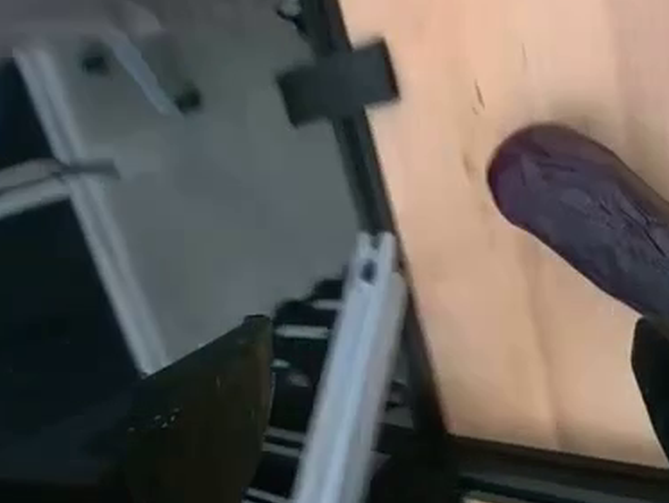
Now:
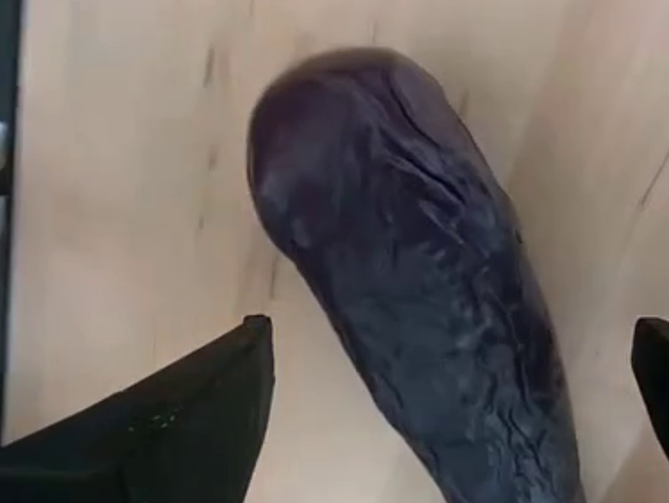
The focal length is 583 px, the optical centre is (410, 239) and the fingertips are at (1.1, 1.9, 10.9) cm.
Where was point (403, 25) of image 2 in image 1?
[541, 103]
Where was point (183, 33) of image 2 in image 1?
[449, 155]
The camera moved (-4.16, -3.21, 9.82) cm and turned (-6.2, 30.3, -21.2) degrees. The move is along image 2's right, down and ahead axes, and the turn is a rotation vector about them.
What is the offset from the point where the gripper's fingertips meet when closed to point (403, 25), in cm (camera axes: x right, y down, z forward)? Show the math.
In image 1: (541, 103)
Lens distortion: small
With the camera's turn undone = (541, 103) rotated by (6.2, -30.3, 21.2) degrees = (286, 35)
Parallax in x = 286 - 403 = -117 px
Pixels from centre = 286 - 410 = -124 px
Depth = (focal length · move right - pixels from centre · move ahead) / parallax = (583 · (-4.16) - (-124) · 9.82) / (-117) = (-2425.28 - (-1217.68)) / (-117) = -1207.6 / (-117) = 10.3 cm
Right of the camera = (x - centre x) · depth / focal length = (403 - 410) · 10.3 / 583 = -0.1 cm
Down from the camera = (y - centre y) · depth / focal length = (25 - 239) · 10.3 / 583 = -3.8 cm
From the fingertips = (right, down, depth) - fingertips = (-0.1, -3.8, 10.3) - (1.1, 1.9, 10.9) = (-1.2, -5.7, -0.6) cm
Is that point where the fingertips would close? no
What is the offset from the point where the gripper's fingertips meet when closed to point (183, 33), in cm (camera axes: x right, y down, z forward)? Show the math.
In image 1: (449, 155)
Lens distortion: small, but there's too little parallax to triangulate reliably
Depth by eye ≈ 11.5 cm
Right of the camera = (x - centre x) · depth / focal length = (183 - 410) · 11.5 / 583 = -4.5 cm
Down from the camera = (y - centre y) · depth / focal length = (33 - 239) · 11.5 / 583 = -4.1 cm
From the fingertips = (right, down, depth) - fingertips = (-4.5, -4.1, 11.5) - (1.1, 1.9, 10.9) = (-5.6, -6.0, 0.6) cm
Is that point where the fingertips would close? no
